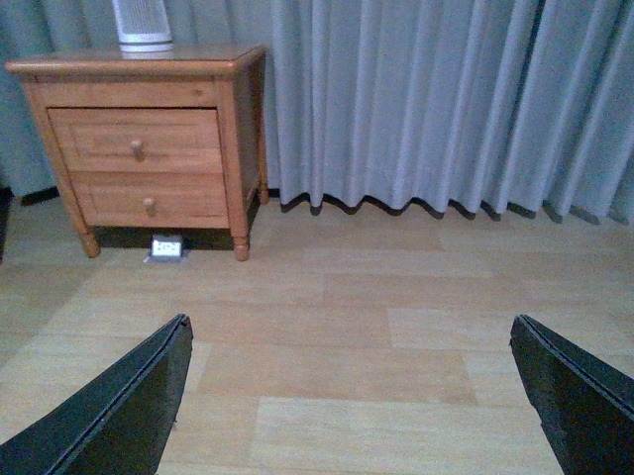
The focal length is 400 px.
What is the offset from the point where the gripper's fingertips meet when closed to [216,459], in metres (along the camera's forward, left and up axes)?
(0.510, 0.165, -0.317)

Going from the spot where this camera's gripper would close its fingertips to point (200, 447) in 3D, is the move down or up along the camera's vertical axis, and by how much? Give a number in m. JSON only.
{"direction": "down", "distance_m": 0.308}

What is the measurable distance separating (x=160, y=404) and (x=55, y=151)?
1037 mm

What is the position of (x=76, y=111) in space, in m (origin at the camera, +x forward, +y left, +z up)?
(0.871, 0.536, 0.292)

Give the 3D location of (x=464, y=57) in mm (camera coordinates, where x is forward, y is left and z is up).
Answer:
(1009, -378, 476)

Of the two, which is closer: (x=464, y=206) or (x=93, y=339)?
(x=93, y=339)

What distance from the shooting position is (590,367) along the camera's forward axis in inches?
3.05

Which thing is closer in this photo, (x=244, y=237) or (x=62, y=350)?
(x=62, y=350)

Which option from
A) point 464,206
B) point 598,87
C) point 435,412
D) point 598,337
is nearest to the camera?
point 435,412

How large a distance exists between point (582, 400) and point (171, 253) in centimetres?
110.5

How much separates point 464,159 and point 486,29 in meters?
0.347

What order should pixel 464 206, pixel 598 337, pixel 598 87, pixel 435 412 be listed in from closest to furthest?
pixel 435 412
pixel 598 337
pixel 598 87
pixel 464 206

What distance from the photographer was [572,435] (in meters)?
0.080

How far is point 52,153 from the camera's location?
913 mm

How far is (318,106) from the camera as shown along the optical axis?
1.078 meters

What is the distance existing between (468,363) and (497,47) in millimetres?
796

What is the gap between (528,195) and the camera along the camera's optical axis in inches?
48.04

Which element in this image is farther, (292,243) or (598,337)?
(292,243)

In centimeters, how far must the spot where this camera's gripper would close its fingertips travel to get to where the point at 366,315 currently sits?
82.8

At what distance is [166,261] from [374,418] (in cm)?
69.5

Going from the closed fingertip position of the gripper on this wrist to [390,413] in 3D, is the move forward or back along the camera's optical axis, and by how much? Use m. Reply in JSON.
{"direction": "forward", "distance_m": 0.587}

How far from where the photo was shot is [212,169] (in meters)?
0.924

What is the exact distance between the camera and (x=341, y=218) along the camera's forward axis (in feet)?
4.269

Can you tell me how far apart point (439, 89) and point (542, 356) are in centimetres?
113.2

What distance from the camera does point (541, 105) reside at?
1083 mm

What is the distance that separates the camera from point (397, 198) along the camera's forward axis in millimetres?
1244

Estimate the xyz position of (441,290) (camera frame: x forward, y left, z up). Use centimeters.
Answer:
(98.6, -31.0, -12.1)
